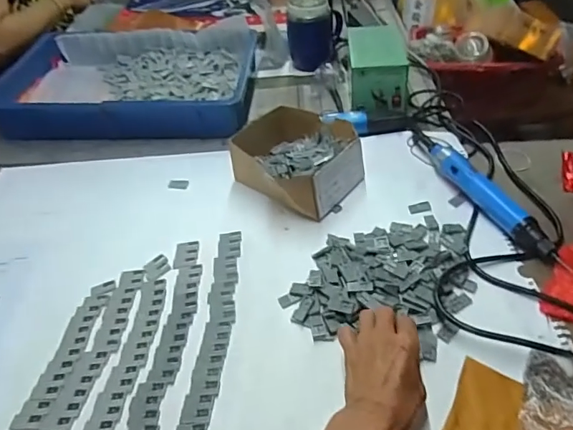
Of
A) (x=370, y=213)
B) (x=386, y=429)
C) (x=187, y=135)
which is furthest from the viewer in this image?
(x=187, y=135)

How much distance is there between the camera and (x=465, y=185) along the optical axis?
2.088ft

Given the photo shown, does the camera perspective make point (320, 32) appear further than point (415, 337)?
Yes

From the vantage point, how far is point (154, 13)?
126.1 centimetres

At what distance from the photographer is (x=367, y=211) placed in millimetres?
649

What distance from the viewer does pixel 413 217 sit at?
630 mm

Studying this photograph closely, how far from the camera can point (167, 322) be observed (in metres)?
0.538

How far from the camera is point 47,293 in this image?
1.945 ft

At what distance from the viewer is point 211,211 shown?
2.215ft

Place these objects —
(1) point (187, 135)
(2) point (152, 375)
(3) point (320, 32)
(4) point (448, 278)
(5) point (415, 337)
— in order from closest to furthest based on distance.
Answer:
(5) point (415, 337) → (2) point (152, 375) → (4) point (448, 278) → (1) point (187, 135) → (3) point (320, 32)

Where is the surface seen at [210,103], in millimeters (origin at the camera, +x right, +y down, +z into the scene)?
(-123, -183, 775)

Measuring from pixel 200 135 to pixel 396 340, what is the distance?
20.30 inches

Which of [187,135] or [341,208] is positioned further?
[187,135]

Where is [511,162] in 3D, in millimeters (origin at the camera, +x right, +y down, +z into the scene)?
(342, -80, 711)

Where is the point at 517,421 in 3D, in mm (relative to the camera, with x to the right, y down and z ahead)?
(206, 183, 434)

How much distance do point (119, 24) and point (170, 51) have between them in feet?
1.208

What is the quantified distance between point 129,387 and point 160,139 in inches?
17.40

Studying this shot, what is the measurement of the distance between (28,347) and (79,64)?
685 millimetres

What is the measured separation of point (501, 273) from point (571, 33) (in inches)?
34.80

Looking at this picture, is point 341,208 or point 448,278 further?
point 341,208

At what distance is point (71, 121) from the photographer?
776mm

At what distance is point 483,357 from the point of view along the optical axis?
1.566 ft

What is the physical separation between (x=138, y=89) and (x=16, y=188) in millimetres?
300
